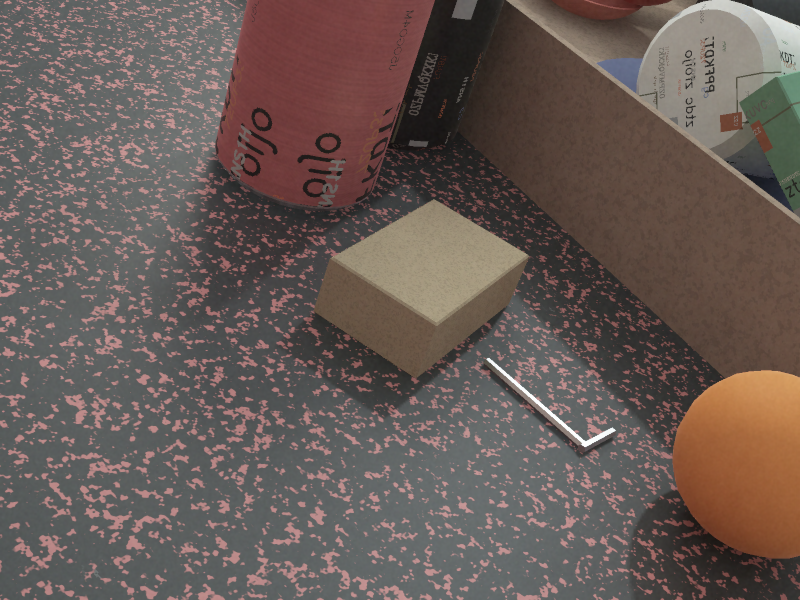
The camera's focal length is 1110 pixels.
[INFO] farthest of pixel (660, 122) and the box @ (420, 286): pixel (660, 122)
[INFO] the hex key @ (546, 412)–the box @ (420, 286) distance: 0.066 metres
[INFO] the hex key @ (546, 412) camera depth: 0.409 metres
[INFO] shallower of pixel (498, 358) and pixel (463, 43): pixel (498, 358)
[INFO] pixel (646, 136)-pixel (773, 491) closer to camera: pixel (773, 491)
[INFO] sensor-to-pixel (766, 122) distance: 0.516 metres
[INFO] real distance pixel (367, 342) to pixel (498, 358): 0.055 metres
